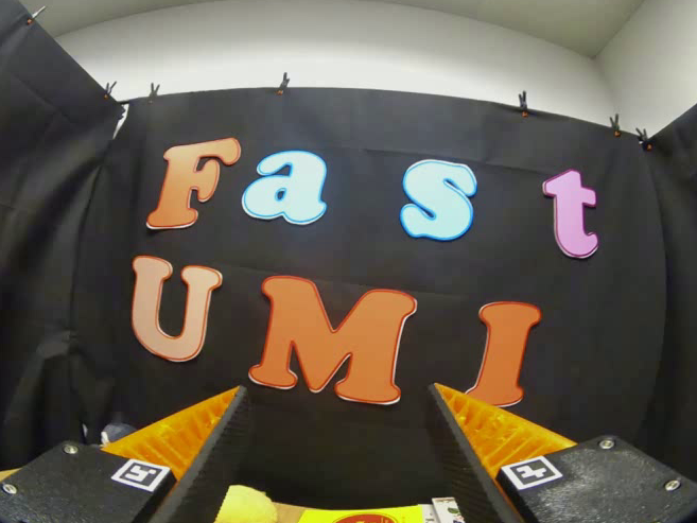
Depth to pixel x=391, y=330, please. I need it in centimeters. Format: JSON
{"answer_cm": 79.5}
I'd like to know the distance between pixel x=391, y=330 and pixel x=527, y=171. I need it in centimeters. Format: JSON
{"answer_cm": 64.9}
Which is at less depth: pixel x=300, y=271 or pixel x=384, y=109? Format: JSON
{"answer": "pixel x=300, y=271"}
